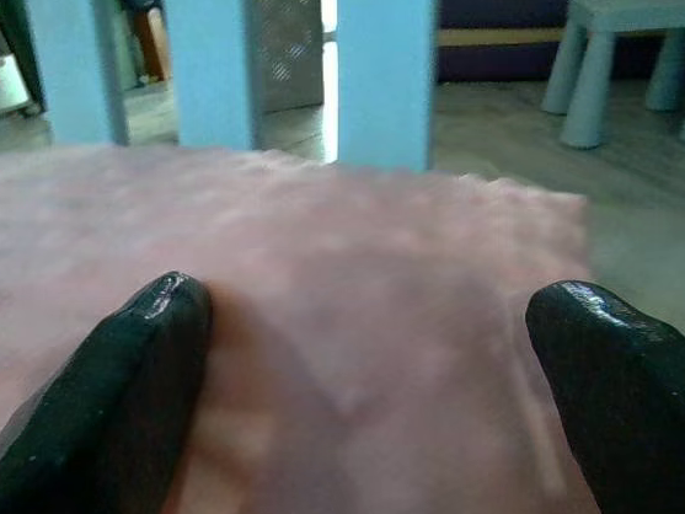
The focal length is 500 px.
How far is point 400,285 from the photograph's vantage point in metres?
0.118

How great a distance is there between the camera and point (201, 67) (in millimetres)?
256

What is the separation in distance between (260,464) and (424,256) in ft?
0.219

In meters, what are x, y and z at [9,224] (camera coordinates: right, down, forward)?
(-0.098, -0.009, 0.143)

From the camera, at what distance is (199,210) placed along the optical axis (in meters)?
0.148

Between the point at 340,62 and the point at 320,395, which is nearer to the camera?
the point at 320,395

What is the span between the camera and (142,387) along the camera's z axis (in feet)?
0.219

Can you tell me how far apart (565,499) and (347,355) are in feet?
0.150

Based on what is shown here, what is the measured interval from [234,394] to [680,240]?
969 millimetres

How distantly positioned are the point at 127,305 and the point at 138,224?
0.054 m

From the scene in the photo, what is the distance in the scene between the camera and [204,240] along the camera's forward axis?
132 mm

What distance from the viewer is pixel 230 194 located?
6.33 inches

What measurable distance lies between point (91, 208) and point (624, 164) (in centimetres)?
101.2

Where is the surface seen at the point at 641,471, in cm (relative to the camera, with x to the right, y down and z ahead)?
(4.1, 3.0, 6.9)

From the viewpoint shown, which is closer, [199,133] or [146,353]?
[146,353]

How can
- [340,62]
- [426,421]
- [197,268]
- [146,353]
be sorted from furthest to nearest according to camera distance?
[340,62]
[197,268]
[426,421]
[146,353]

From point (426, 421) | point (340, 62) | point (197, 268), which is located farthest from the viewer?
point (340, 62)

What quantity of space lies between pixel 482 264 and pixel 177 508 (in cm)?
8.8

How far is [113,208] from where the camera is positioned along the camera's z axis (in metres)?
0.143

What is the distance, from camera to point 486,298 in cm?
11.8

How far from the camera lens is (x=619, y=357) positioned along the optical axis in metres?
0.073

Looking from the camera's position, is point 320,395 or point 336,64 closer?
point 320,395

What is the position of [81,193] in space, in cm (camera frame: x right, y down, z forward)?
(-8.3, -2.0, 15.6)
